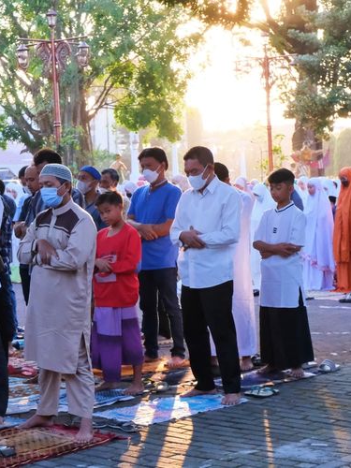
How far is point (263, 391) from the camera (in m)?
8.79
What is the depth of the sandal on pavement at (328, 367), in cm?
984.4
